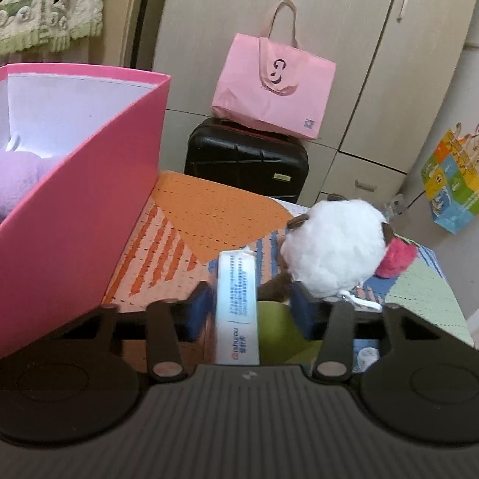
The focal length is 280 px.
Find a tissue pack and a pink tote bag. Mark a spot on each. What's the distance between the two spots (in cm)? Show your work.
Tissue pack: at (239, 310), depth ≈ 12.9 cm
Pink tote bag: at (275, 92), depth ≈ 73.1 cm
Offset in the image plane ≈ 41.6 cm
Depth offset = 73.1 - 12.9 = 60.2 cm
Distance = √(offset in the image plane² + depth offset²) = √(41.6² + 60.2²) = 73.2 cm
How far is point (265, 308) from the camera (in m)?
0.156
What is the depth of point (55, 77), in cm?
19.9
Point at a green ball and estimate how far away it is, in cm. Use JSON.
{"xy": [278, 325], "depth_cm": 15.0}
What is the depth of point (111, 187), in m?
0.143
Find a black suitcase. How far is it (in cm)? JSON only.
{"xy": [245, 160], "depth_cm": 75.7}
